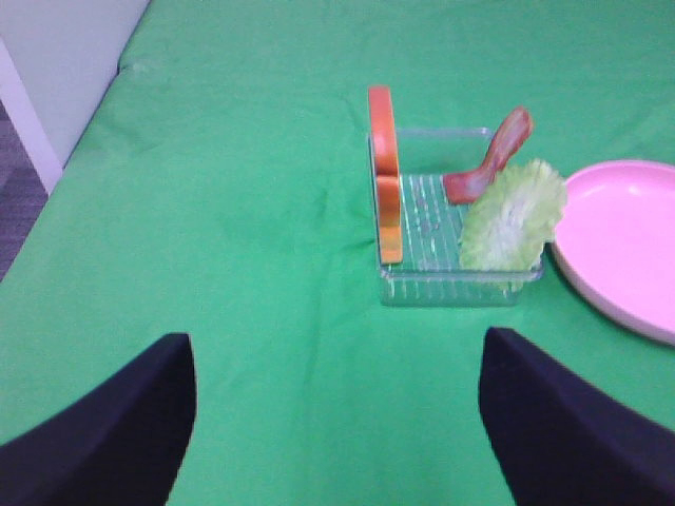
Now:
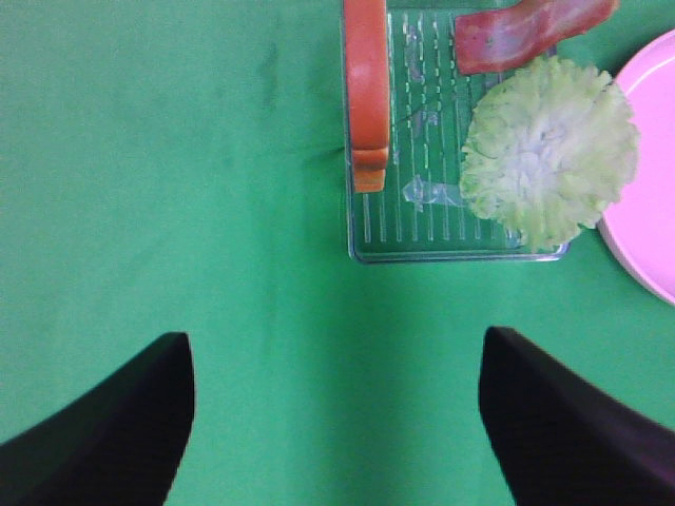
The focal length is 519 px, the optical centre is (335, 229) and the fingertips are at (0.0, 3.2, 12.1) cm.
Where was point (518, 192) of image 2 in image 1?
[503, 256]
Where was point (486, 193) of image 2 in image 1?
[481, 265]
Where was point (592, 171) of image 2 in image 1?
[542, 212]
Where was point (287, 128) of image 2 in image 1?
[332, 230]
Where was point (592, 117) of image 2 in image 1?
[535, 186]
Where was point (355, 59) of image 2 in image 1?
[375, 127]
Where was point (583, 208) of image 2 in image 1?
[543, 233]
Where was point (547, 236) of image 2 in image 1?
[527, 266]
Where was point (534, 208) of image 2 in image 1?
[515, 258]
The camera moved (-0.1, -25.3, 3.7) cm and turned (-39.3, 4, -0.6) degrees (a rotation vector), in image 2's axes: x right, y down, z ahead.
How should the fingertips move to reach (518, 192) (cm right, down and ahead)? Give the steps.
Match in image 1: (503, 256)
Lens distortion: small
Corrected for the turn = (503, 256) rotated by (39.3, -4, 0.6) degrees = (498, -146)
Shift in y = -146 - 192 = -338 px
Pixels from centre = -146 - 229 = -375 px
Depth = (focal length * move down - pixels from centre * move ahead) / shift = (519 * (-25.3) - (-375) * 3.7) / (-338) = (-13130.7 - (-1387.5)) / (-338) = -11743.2 / (-338) = 34.7 cm
Right of the camera = (x - centre x) * depth / focal length = (518 - 335) * 34.7 / 519 = 12.2 cm
Down from the camera = (y - centre y) * depth / focal length = (192 - 229) * 34.7 / 519 = -2.5 cm
Offset = (right, down, depth) - fingertips = (12.2, -2.5, 34.7) - (0.0, 3.2, 12.1) = (12.2, -5.7, 22.6) cm
Is that point where the fingertips would close? no
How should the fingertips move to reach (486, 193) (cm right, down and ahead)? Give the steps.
Match in image 1: (481, 265)
Lens distortion: small
Corrected for the turn = (481, 265) rotated by (39.3, -4, 0.6) degrees = (470, -134)
Shift in y = -134 - 193 = -327 px
Pixels from centre = -134 - 229 = -363 px
Depth = (focal length * move down - pixels from centre * move ahead) / shift = (519 * (-25.3) - (-363) * 3.7) / (-327) = (-13130.7 - (-1343.1)) / (-327) = -11787.6 / (-327) = 36.0 cm
Right of the camera = (x - centre x) * depth / focal length = (486 - 335) * 36.0 / 519 = 10.5 cm
Down from the camera = (y - centre y) * depth / focal length = (193 - 229) * 36.0 / 519 = -2.5 cm
Offset = (right, down, depth) - fingertips = (10.5, -2.5, 36.0) - (0.0, 3.2, 12.1) = (10.5, -5.7, 23.9) cm
Is that point where the fingertips would close? no
